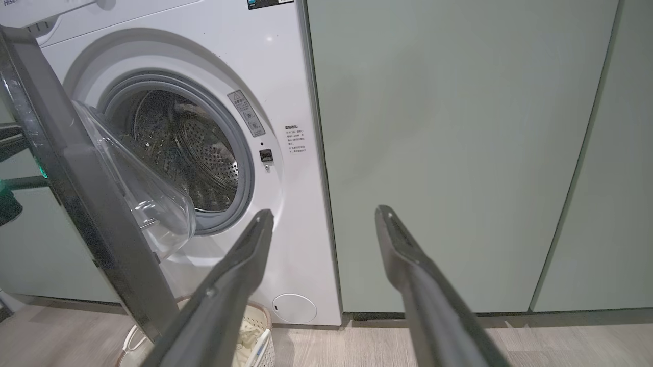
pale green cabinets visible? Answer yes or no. yes
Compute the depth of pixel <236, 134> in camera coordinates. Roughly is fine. 44 centimetres
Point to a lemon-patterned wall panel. lemon-patterned wall panel not visible
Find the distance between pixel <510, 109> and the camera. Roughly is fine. 36 centimetres
